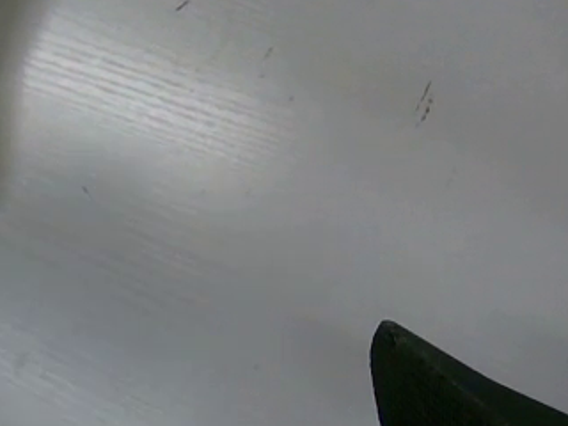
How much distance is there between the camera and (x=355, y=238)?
1.027 ft

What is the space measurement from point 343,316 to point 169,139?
0.373ft

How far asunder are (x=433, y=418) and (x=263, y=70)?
230mm

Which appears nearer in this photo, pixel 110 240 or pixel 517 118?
pixel 517 118

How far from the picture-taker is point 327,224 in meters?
0.315

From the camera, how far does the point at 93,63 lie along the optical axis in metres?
0.329

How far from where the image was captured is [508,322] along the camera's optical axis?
1.000 ft

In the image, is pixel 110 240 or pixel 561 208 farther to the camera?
pixel 110 240

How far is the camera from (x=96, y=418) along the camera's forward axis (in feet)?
1.089

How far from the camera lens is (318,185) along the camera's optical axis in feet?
1.033

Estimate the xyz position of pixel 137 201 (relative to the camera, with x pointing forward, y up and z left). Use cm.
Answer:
(32.7, 0.5, 7.0)

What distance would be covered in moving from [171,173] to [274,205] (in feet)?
0.167

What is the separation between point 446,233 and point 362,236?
3.5 cm

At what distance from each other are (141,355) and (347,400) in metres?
0.099

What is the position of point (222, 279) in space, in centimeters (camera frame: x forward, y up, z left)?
(32.2, -3.1, 2.9)

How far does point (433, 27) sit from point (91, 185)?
17.0 centimetres

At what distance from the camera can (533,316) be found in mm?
304

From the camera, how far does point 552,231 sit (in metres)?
0.302

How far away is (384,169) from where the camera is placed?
1.021 feet

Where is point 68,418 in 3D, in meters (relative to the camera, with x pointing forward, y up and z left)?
(0.334, -0.103, 0.108)
